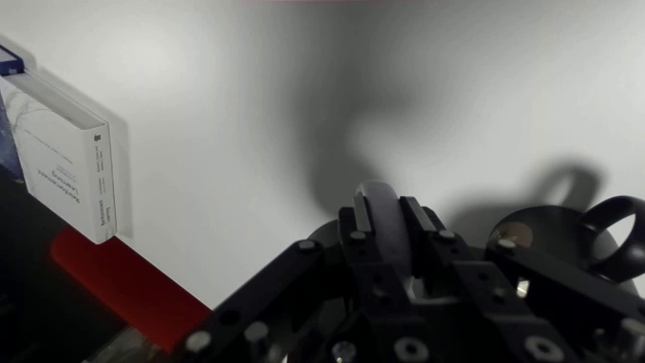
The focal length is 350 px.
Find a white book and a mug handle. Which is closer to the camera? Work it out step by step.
White book: pixel (61, 134), depth ≈ 49.1 cm
Mug handle: pixel (619, 267), depth ≈ 18.7 cm
Comparison: 18.7 < 49.1
Closer: mug handle
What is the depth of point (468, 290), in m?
0.09
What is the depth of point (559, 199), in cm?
26.0
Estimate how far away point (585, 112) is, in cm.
23.0
